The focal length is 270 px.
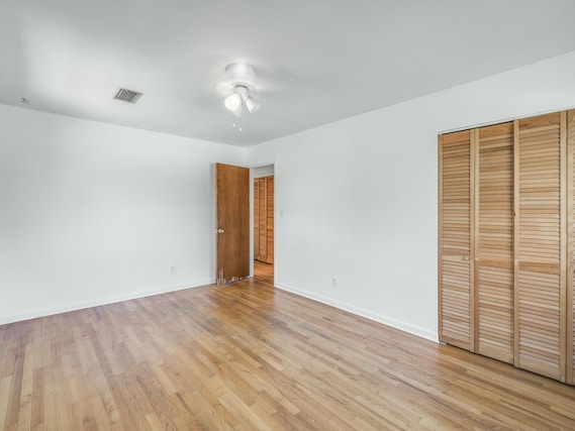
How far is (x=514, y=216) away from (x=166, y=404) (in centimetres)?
307

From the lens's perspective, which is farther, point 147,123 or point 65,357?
point 147,123

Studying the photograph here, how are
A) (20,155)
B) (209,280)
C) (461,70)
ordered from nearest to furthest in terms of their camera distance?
(461,70) → (20,155) → (209,280)

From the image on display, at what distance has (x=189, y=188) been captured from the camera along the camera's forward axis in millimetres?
4594

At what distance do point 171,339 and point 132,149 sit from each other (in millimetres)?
2794

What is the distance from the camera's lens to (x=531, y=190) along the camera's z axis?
2.18m

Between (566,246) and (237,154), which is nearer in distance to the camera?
(566,246)

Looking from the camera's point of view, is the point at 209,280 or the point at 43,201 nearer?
the point at 43,201

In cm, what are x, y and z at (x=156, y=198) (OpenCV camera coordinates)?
(-207, -27, 425)

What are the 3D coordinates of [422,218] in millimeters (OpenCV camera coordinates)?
(1413, 32, 2793)

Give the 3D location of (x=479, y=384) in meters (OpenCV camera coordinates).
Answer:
(1.47, 1.29, 2.04)

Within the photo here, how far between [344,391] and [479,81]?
2.87 metres

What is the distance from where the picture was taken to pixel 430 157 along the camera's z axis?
108 inches

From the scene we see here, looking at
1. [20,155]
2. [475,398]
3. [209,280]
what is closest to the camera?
[475,398]

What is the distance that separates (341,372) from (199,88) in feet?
9.43

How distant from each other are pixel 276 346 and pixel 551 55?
3331 millimetres

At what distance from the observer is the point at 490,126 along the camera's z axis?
7.85ft

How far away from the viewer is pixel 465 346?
2.49 meters

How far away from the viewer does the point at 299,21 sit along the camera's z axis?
1.70 meters

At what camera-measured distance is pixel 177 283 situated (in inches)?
175

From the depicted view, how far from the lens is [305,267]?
413cm

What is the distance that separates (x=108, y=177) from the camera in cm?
381

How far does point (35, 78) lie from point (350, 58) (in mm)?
2788
